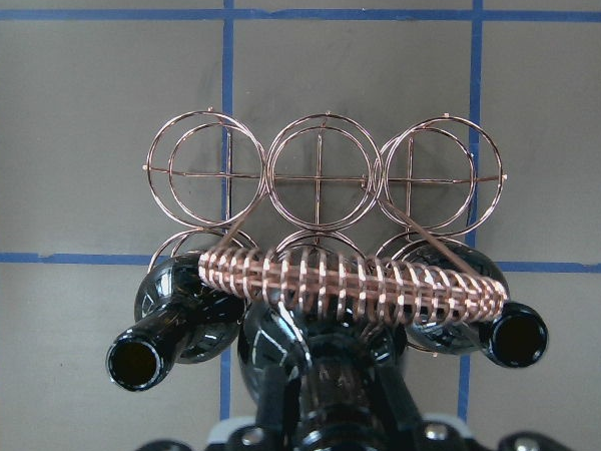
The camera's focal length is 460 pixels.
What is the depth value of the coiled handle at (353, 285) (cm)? 13.8 centimetres.
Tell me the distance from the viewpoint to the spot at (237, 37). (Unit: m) 0.443 metres.
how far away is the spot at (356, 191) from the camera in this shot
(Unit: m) 0.452 metres.
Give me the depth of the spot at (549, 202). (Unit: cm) 44.9 centimetres.
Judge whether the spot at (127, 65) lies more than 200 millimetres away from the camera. Yes.
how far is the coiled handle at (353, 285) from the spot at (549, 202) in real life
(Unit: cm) 38.7 centimetres.
